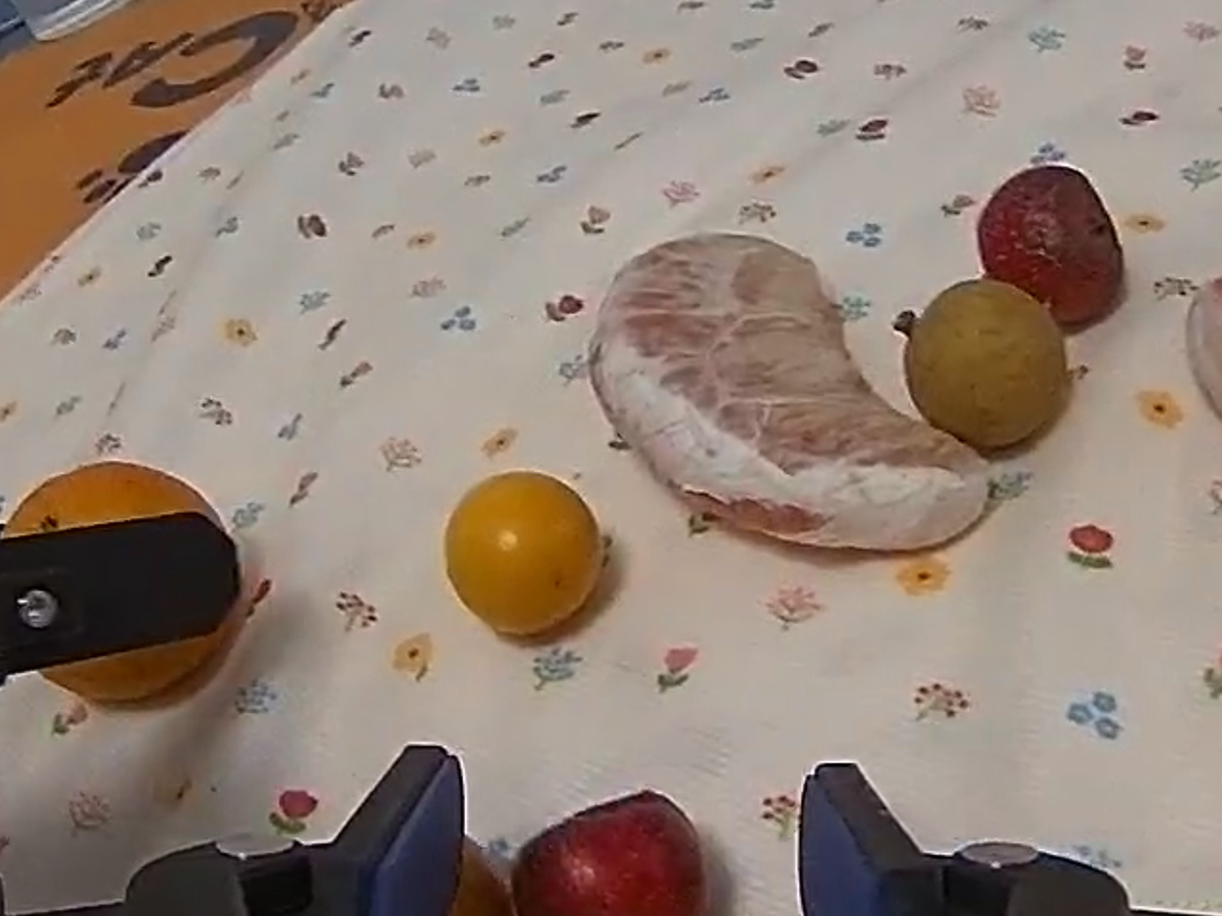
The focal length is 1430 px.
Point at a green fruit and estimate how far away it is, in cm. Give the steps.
Position in the image: (985, 354)
Opposite edges: (927, 305), (1047, 426)
Apparent span = sqrt((1047 - 927)^2 + (426 - 305)^2) = 170 px
Physical span ≈ 2.6 cm
Depth = focal length * physical span / apparent span = 1430 * 2.6 / 170 = 21.9 cm
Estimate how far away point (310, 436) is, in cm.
27.8
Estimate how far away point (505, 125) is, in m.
0.362
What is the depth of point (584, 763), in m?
0.199
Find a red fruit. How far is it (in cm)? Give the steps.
Position in the image: (1048, 234)
Opposite edges: (998, 188), (1115, 305)
Apparent span = sqrt((1115 - 998)^2 + (305 - 188)^2) = 165 px
Physical span ≈ 2.7 cm
Depth = focal length * physical span / apparent span = 1430 * 2.7 / 165 = 23.4 cm
